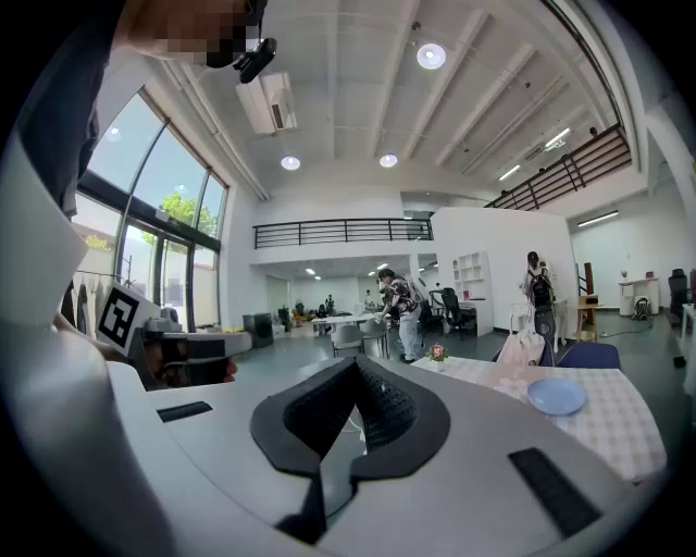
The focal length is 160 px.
pixel <446, 194> compared to pixel <460, 232>, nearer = Pixel <460, 232>.
measured depth of pixel <209, 282> = 3.37 m.
greater camera distance (pixel <337, 341>, pixel <314, 135>) = Pixel <314, 135>.
pixel <451, 362>-pixel <436, 234> closer to camera = Pixel <451, 362>.
